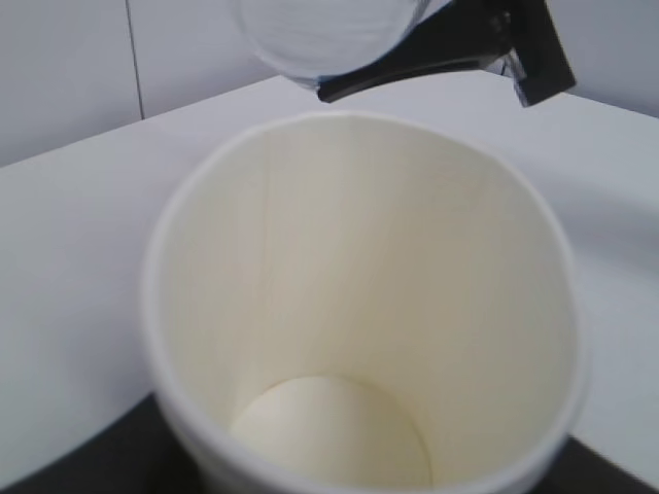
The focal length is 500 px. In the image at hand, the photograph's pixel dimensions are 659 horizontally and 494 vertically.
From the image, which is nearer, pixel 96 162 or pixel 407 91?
pixel 96 162

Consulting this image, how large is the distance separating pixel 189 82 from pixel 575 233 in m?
0.342

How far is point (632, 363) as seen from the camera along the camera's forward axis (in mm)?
244

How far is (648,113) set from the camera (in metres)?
0.572

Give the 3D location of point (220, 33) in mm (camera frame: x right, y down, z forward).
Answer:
(-101, -182, 472)

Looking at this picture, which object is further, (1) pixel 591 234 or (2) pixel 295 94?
(2) pixel 295 94

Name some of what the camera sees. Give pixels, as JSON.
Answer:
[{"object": "cup", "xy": [359, 309]}, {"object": "bottle", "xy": [320, 36]}]

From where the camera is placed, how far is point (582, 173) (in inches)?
16.58

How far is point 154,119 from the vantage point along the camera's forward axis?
42.4 centimetres

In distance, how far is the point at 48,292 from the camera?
24.4 cm

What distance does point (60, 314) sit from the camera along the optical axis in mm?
233

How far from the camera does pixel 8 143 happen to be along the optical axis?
0.345 metres

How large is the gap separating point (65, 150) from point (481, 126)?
36.1 cm

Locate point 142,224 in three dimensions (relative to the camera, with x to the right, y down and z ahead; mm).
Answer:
(-109, -3, 297)

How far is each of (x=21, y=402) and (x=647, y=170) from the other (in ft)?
1.563

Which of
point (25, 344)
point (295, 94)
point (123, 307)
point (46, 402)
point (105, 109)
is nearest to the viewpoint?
point (46, 402)

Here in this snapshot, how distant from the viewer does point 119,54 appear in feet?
1.278

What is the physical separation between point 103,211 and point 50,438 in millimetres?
153
